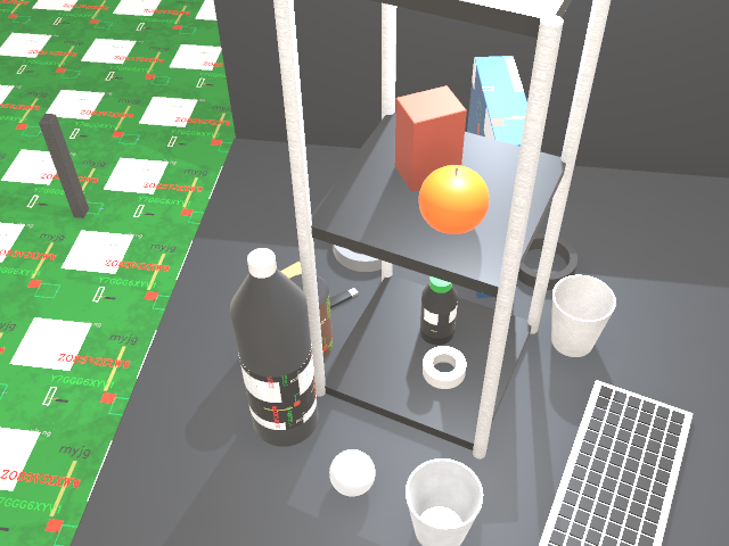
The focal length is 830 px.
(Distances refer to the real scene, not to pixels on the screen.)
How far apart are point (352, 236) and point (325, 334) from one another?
0.282 meters

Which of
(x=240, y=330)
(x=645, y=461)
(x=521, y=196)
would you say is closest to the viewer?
(x=521, y=196)

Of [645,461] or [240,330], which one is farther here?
[645,461]

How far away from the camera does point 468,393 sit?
111.8 cm

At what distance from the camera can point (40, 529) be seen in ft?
5.851

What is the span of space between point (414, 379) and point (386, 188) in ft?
1.014

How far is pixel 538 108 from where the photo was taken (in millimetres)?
667

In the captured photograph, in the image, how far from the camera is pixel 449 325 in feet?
3.769

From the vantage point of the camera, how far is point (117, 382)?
6.698 feet

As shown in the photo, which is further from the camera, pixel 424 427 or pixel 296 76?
pixel 424 427

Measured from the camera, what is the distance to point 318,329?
40.72 inches

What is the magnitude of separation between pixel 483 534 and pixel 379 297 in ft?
1.261

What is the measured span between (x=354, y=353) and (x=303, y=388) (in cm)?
16.6

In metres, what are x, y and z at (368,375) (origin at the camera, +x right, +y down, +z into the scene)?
(0.005, 0.141, 1.139)

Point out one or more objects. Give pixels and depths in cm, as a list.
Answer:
- bottle (439, 312): 112.1 cm
- box (427, 133): 88.8 cm
- ball (352, 472): 99.9 cm

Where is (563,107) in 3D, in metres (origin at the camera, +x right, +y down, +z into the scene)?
(0.341, -0.284, 1.423)

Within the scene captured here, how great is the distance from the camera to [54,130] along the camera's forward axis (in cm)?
221.3

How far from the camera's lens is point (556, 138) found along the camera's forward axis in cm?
147.2
